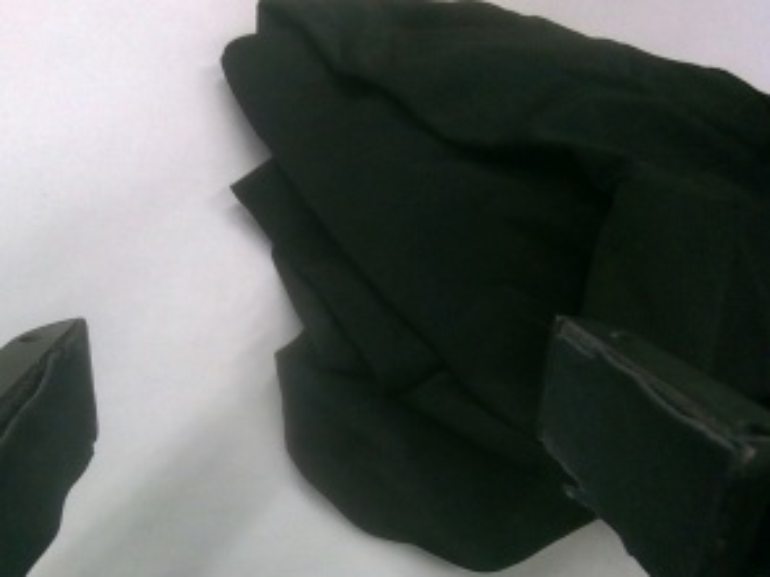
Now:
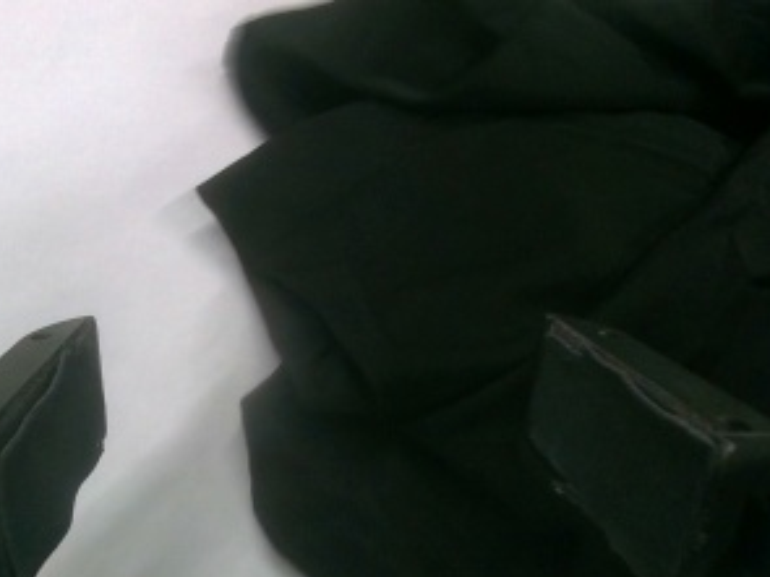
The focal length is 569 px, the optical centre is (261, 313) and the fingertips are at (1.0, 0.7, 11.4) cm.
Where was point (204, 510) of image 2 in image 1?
[244, 448]
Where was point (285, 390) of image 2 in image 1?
[309, 351]
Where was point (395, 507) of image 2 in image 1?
[414, 448]
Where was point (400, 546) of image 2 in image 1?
[418, 482]
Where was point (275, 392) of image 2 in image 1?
[302, 351]
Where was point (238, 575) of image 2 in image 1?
[275, 506]
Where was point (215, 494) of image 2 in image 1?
[253, 434]
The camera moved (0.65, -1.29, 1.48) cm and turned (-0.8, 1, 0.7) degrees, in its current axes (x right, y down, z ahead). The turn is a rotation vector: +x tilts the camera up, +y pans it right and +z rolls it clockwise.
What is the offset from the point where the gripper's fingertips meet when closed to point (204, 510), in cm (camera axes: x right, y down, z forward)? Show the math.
In image 1: (244, 448)
Lens distortion: small
With the camera's turn undone = (244, 448) rotated by (0.8, -1, -0.7) degrees = (236, 440)
Disparity in y = 440 - 510 = -70 px
Pixels from centre = 440 - 313 = 127 px
Depth = (focal length * move down - pixels from centre * move ahead) / disparity = (569 * (-1.29) - 127 * 1.48) / (-70) = (-734.01 - 187.96) / (-70) = -921.97 / (-70) = 13.2 cm
Right of the camera = (x - centre x) * depth / focal length = (204 - 261) * 13.2 / 569 = -1.3 cm
Down from the camera = (y - centre y) * depth / focal length = (510 - 313) * 13.2 / 569 = 4.6 cm
From the fingertips = (right, down, depth) - fingertips = (-1.3, 4.6, 13.2) - (1.0, 0.7, 11.4) = (-2.3, 3.9, 1.8) cm
Is that point where the fingertips would close? no
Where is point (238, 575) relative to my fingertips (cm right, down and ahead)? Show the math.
In image 1: (275, 506)
Lens distortion: small
With the camera's turn undone = (275, 506) rotated by (0.8, -1, -0.7) degrees = (267, 497)
Disparity in y = 497 - 575 = -78 px
Pixels from centre = 497 - 313 = 184 px
Depth = (focal length * move down - pixels from centre * move ahead) / disparity = (569 * (-1.29) - 184 * 1.48) / (-78) = (-734.01 - 272.32) / (-78) = -1006.33 / (-78) = 12.9 cm
Right of the camera = (x - centre x) * depth / focal length = (238 - 261) * 12.9 / 569 = -0.5 cm
Down from the camera = (y - centre y) * depth / focal length = (575 - 313) * 12.9 / 569 = 5.9 cm
From the fingertips = (right, down, depth) - fingertips = (-0.5, 5.9, 12.9) - (1.0, 0.7, 11.4) = (-1.5, 5.2, 1.5) cm
Is that point where the fingertips would close? no
